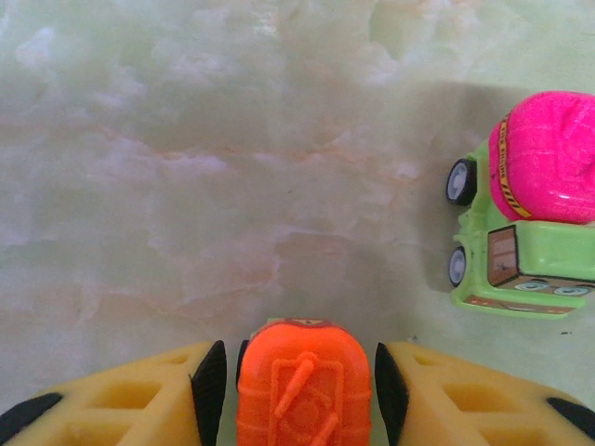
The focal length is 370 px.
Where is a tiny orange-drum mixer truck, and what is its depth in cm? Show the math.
Location: (302, 404)
Opposite edges: (238, 382), (369, 382)
Apparent size = 369 - 238 = 131 px
Actual size ~ 2.4 cm
Distance = focal length * actual size / apparent size = 370 * 2.4 / 131 = 6.8 cm
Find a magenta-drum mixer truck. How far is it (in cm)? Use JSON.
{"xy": [521, 214], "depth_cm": 8.0}
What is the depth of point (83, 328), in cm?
10.1
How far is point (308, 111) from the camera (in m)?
0.111
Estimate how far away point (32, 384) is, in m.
0.099
